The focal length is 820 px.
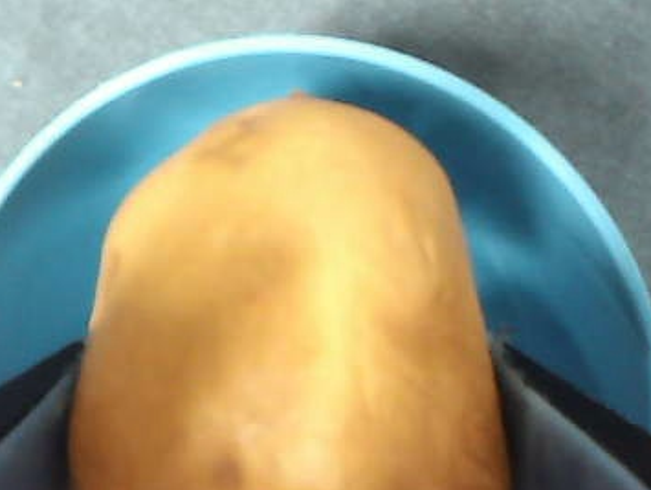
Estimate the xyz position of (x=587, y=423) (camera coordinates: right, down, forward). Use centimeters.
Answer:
(3.2, 2.2, 10.5)

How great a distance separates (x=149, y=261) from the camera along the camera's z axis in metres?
0.104

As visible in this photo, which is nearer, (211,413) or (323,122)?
(211,413)

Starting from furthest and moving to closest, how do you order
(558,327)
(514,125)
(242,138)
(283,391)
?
(558,327), (514,125), (242,138), (283,391)

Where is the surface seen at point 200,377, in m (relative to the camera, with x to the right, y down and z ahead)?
(-0.014, 0.015, 0.093)

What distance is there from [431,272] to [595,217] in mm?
44

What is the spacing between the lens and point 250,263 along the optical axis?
0.321 ft

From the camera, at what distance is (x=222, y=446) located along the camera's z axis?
0.089m

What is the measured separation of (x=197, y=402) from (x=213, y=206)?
2.5 centimetres

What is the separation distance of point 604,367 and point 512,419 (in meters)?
0.036

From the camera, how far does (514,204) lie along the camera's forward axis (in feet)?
0.502

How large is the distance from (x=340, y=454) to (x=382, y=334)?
0.015 m

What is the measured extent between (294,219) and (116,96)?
0.168ft

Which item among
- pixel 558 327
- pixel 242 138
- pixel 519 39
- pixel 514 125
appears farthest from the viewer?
pixel 519 39

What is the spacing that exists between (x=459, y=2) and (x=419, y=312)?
104 mm

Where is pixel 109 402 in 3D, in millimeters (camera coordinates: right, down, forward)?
(-26, 19, 100)

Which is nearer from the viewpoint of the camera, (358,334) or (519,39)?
(358,334)

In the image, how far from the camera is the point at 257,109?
120 millimetres

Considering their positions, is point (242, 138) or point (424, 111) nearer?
point (242, 138)

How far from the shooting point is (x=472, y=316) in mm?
113

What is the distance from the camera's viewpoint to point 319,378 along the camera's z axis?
91 mm

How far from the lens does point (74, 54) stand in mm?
193

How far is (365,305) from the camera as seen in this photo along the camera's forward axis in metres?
0.097
